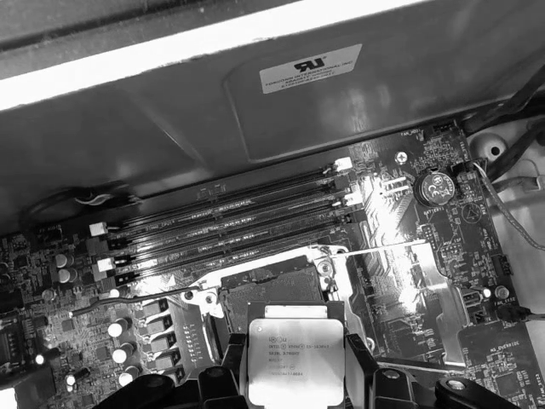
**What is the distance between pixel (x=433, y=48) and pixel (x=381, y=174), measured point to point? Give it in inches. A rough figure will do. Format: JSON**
{"answer_in": 4}

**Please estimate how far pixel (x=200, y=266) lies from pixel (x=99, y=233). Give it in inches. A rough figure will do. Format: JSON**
{"answer_in": 2}

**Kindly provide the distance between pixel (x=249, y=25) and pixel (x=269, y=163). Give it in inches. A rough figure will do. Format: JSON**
{"answer_in": 6}

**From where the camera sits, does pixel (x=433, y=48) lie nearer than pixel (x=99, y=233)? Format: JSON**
{"answer": true}

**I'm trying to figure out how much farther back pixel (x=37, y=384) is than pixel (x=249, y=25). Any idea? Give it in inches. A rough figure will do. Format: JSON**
{"answer_in": 5}

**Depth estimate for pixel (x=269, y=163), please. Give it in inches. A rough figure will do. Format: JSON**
{"answer_in": 8}

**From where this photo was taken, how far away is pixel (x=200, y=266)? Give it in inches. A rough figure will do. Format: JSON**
{"answer_in": 8}

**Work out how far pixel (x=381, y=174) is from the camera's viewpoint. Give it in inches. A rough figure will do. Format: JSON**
{"answer_in": 8}

